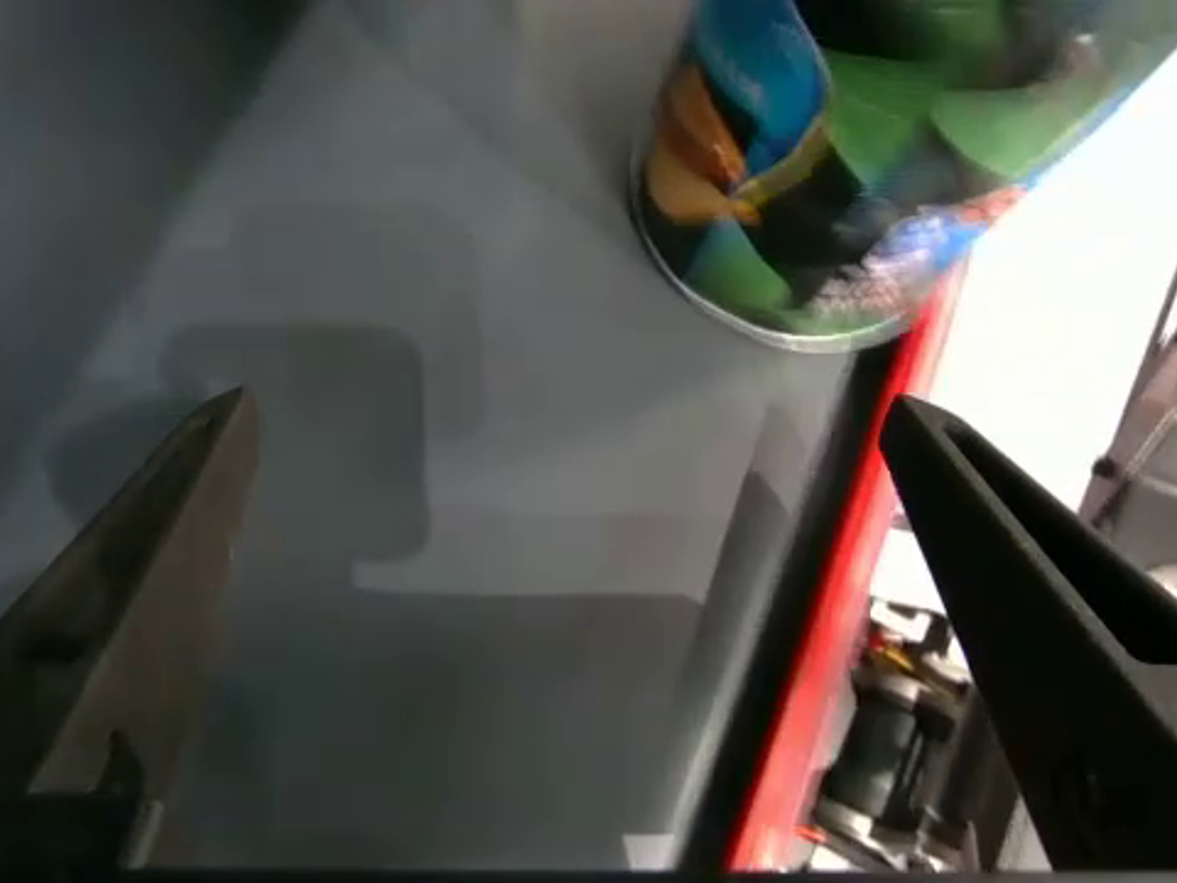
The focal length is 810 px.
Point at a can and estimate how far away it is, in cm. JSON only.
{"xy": [869, 118], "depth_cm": 10.2}
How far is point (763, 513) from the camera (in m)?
0.151
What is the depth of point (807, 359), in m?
0.158
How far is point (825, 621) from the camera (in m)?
0.148
